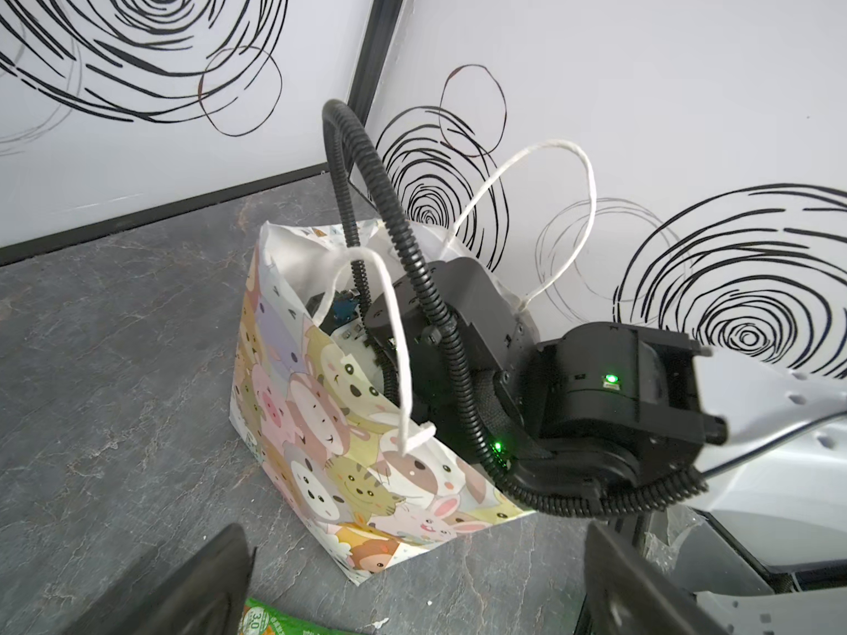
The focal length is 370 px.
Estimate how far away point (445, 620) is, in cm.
38.4
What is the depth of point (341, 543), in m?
0.297
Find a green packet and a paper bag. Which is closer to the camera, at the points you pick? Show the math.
Green packet: at (273, 631), depth ≈ 29.8 cm
Paper bag: at (383, 505), depth ≈ 23.8 cm
Comparison: 23.8 < 29.8
Closer to the camera: paper bag
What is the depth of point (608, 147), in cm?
48.3
